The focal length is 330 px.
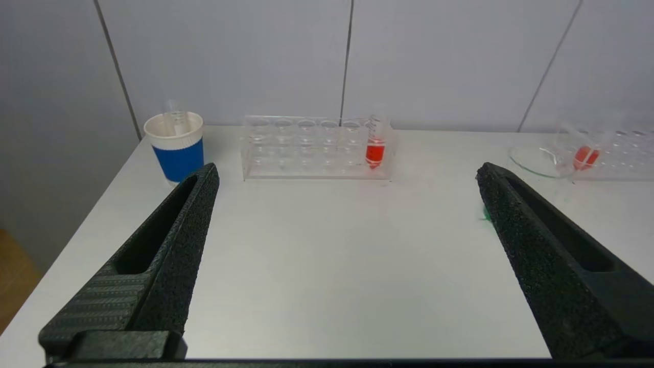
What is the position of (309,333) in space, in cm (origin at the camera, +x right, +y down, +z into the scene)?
(-1.5, 15.5, 33.6)

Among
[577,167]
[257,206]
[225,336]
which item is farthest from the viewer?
[577,167]

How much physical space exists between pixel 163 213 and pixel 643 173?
0.76 metres

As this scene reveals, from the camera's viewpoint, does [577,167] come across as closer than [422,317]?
No

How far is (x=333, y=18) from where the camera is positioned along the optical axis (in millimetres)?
550

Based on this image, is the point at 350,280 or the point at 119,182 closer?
the point at 350,280

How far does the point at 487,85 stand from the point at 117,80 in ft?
2.32

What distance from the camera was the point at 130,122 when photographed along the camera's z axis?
26.53 inches

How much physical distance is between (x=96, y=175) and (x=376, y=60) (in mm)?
685

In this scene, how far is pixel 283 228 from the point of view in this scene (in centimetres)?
44.8

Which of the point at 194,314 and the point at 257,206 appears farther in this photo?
the point at 257,206

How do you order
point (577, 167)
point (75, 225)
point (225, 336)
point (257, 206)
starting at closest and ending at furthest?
point (225, 336)
point (257, 206)
point (577, 167)
point (75, 225)

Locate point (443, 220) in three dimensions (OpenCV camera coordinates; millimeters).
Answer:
(174, 56, 476)

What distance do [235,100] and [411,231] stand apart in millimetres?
412

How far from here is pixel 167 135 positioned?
472mm

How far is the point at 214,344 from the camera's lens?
0.32 m

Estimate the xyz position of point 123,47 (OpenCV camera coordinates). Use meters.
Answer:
(-0.349, -0.233, 0.569)

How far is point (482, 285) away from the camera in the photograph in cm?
39.0

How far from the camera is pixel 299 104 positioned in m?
0.65

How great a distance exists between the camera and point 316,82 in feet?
2.04

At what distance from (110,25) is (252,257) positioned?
46.5cm

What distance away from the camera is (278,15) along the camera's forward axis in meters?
0.54

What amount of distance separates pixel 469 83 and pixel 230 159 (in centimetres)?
47.7
